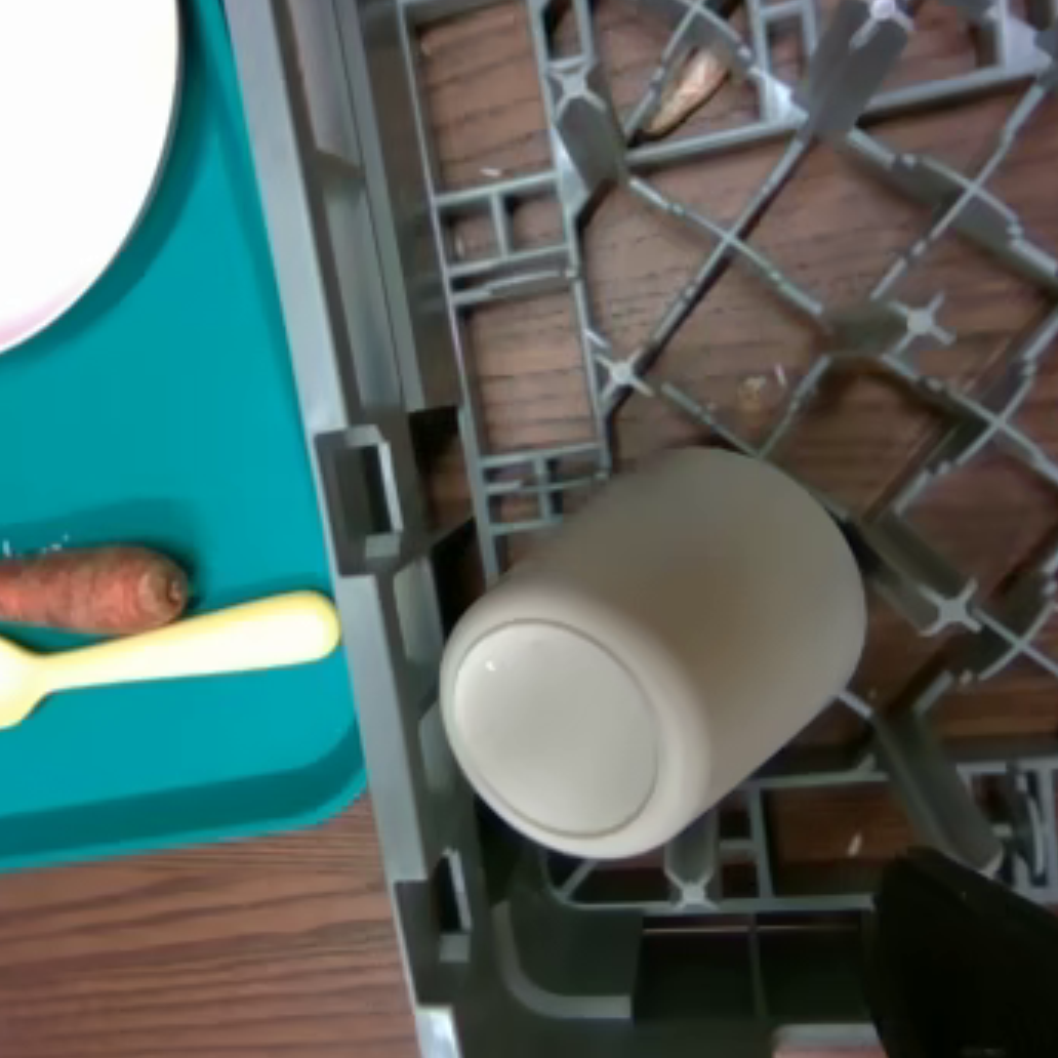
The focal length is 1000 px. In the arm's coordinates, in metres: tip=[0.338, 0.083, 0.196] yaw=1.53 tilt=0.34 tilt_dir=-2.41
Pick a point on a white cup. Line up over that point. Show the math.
White cup: pixel (650, 653)
Going straight down, the gripper lands at: (528, 630)
Gap right in the picture ≈ 0.022 m
Gap up in the picture ≈ 0.000 m
Picture right, in the arm's axes = (cos(yaw), sin(yaw)) = (cos(1.53), sin(1.53)) = (0.041, 0.999)
Picture up, in the arm's axes = (-sin(yaw), cos(yaw)) = (-0.999, 0.041)
Move = gap right × picture right + gap up × picture up = 0.022 × (0.041, 0.999) + 0.000 × (-0.999, 0.041) = (0.001, 0.022) m
Target = tip + move = (0.338, 0.083) + (0.001, 0.022) = (0.339, 0.105) m
Length of the move = √(0.001² + 0.022²) = 0.022 m
Lined up to begin with (within 0.02 m)? 0.022 ≥ 0.02, so no
